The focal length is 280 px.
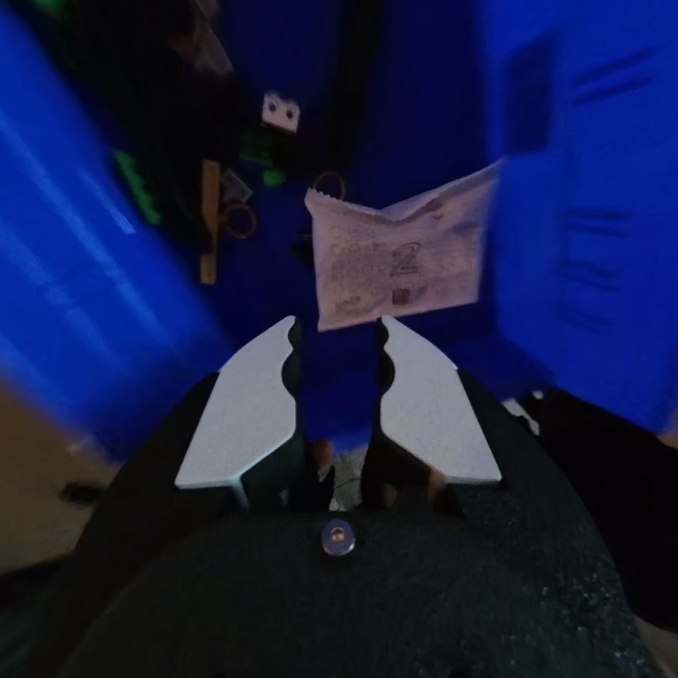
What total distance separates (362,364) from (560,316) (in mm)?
123

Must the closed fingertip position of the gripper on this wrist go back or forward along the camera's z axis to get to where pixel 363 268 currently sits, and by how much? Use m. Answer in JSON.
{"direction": "forward", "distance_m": 0.029}

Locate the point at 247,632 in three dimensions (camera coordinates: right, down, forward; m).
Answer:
(-0.013, 0.041, 0.040)

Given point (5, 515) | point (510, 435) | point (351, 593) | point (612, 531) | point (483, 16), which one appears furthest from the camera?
point (612, 531)

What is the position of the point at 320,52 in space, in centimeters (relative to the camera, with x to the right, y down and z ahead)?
(-0.8, -13.1, 13.0)

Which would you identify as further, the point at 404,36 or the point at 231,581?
the point at 404,36

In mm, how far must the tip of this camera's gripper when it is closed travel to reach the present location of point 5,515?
321

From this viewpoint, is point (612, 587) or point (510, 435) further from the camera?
point (510, 435)

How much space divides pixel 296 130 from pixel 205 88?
43mm

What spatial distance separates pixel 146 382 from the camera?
0.124 metres

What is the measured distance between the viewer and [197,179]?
0.146 m

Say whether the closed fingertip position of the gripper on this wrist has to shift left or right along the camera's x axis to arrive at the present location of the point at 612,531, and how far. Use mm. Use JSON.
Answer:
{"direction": "right", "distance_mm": 351}

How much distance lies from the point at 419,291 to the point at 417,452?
0.137 m

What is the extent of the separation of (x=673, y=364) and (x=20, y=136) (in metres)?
0.255

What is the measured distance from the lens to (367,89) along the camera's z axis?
139mm

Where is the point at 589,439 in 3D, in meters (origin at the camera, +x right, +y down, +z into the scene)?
(0.331, 0.133, 0.377)

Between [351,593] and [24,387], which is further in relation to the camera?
[24,387]

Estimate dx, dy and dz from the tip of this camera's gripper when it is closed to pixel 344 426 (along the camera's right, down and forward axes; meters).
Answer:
(0.003, 0.065, 0.039)

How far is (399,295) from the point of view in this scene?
0.188 m

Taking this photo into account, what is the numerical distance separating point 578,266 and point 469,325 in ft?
0.269

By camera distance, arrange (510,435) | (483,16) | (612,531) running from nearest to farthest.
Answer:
(510,435), (483,16), (612,531)

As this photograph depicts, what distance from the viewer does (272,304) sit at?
0.187 metres

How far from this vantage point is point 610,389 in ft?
0.447

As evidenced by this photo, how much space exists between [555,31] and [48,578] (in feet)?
2.026

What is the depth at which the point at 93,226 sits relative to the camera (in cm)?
12.0

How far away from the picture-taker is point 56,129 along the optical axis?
0.116 meters

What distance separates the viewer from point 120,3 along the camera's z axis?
0.112 metres
